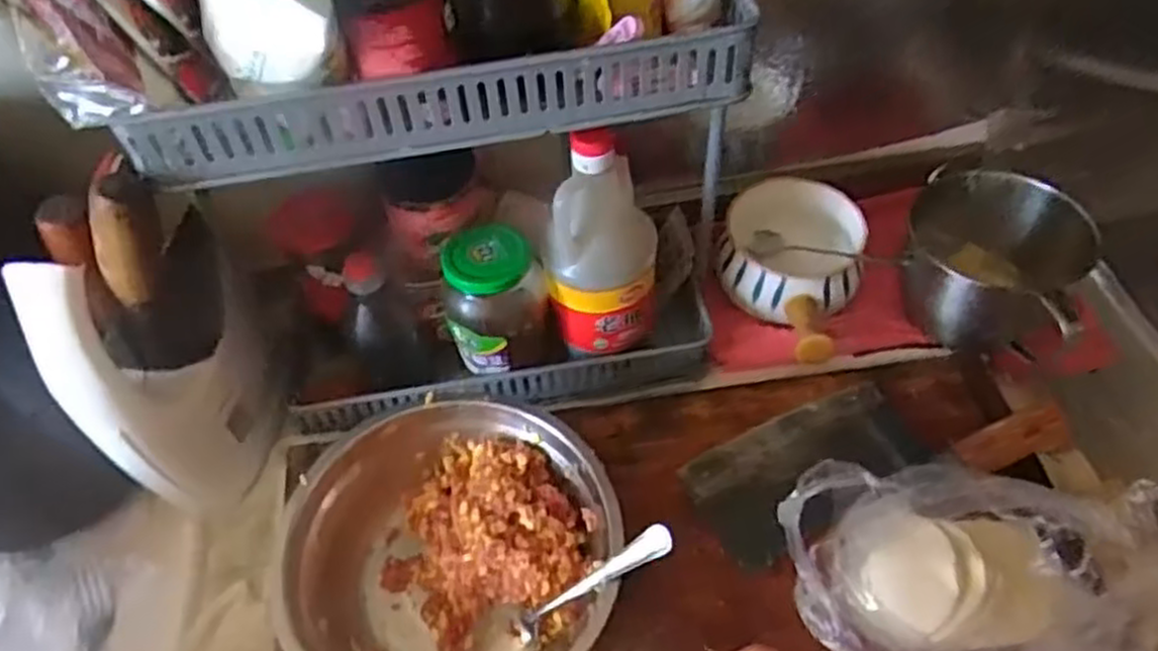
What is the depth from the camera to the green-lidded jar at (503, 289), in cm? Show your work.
Edge pixels: (496, 222), (496, 373)
Physical size across the line of sight ~ 11.6 cm
Apparent size = 373 - 222 = 151 px
Focal length ~ 790 px
Depth = focal length * physical size / apparent size = 790 * 11.6 / 151 = 60.7 cm
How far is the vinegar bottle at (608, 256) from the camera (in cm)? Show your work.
Edge pixels: (601, 128), (601, 354)
Physical size across the line of sight ~ 16.8 cm
Apparent size = 354 - 128 = 226 px
Depth = focal length * physical size / apparent size = 790 * 16.8 / 226 = 58.7 cm
